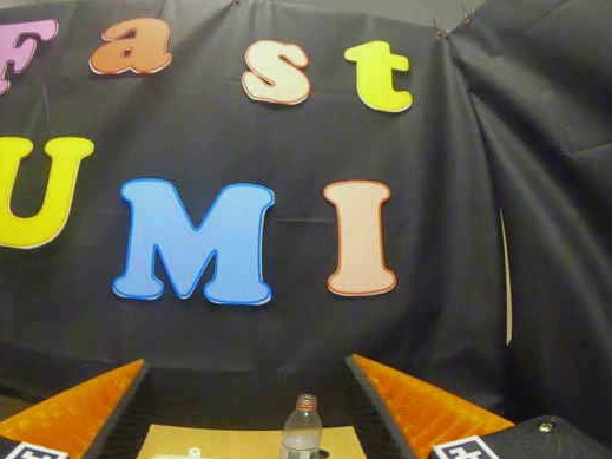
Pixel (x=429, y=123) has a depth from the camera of 962 millimeters.
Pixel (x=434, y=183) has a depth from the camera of 899 millimeters.
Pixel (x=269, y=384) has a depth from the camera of 676 millimeters.
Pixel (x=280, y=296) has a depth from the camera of 725 millimeters.
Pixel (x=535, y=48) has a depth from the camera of 793 millimeters.
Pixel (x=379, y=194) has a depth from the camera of 847 millimeters.
